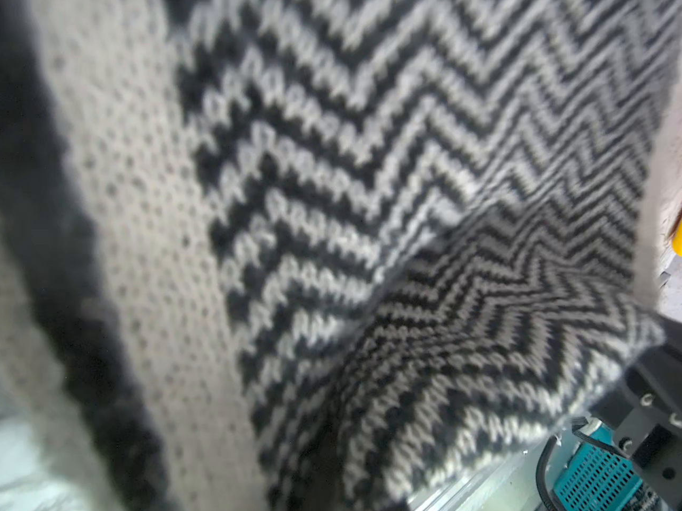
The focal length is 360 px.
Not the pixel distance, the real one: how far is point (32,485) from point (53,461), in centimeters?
0.7 cm

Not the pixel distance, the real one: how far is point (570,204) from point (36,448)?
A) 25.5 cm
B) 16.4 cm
B

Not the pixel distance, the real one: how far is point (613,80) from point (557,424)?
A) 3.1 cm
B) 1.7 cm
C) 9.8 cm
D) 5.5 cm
C

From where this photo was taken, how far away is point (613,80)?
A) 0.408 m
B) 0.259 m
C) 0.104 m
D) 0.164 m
C

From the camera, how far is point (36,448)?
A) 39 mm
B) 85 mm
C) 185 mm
B

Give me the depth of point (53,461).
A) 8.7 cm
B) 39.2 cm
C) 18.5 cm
A

